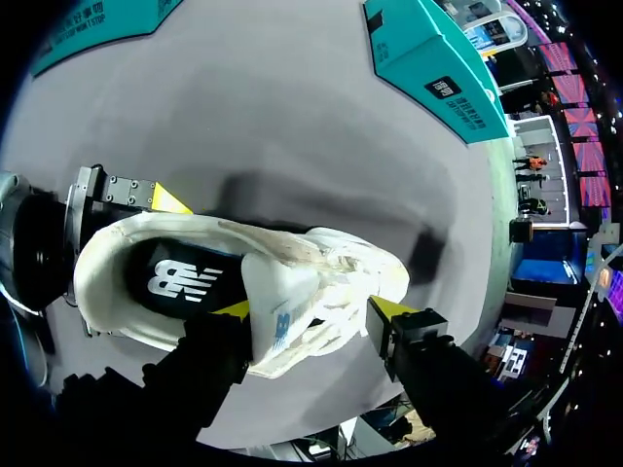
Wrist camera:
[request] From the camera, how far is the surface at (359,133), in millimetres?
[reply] Somewhere near 248 millimetres.
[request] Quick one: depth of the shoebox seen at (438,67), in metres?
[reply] Somewhere near 0.208 metres.
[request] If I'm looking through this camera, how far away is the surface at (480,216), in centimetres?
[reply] It's about 45.3 centimetres away.
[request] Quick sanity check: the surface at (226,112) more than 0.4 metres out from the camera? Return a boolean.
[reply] False
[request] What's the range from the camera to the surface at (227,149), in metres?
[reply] Approximately 0.178 metres.
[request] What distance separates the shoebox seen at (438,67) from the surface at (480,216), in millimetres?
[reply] About 432 millimetres apart.
